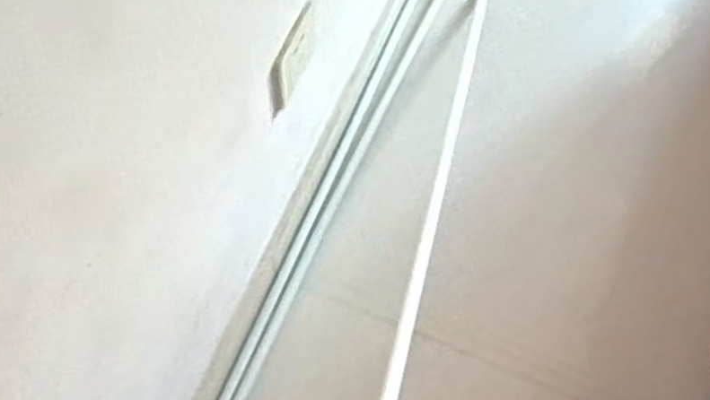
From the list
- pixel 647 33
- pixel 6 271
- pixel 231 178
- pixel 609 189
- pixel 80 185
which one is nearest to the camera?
pixel 6 271

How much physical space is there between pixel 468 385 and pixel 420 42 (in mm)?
560

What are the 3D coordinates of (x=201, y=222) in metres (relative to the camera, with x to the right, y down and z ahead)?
(-0.135, 0.020, 0.619)

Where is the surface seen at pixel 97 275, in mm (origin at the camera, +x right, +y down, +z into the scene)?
(-161, 47, 434)

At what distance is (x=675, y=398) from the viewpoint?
3.335 feet

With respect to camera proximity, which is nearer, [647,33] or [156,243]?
[156,243]

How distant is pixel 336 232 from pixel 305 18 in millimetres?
400

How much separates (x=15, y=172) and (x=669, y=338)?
999 millimetres

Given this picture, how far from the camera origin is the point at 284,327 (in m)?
0.970

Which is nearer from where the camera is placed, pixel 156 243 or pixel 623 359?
pixel 156 243

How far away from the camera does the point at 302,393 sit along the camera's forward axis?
0.910 meters

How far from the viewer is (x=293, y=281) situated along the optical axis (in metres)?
1.000

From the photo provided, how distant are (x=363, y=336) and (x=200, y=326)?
263 mm

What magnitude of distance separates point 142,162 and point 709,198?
100.9cm

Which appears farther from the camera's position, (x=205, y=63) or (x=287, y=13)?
(x=287, y=13)

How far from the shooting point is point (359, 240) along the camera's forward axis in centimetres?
103.0

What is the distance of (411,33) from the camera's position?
1.205 metres

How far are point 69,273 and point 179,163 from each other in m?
0.139

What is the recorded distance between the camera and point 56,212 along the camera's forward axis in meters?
0.367

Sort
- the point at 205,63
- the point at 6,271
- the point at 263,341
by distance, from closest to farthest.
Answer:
the point at 6,271 < the point at 205,63 < the point at 263,341

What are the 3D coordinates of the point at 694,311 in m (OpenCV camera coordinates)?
(0.502, 0.167, 1.120)

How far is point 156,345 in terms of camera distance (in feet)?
2.027

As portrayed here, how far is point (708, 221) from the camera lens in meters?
1.183
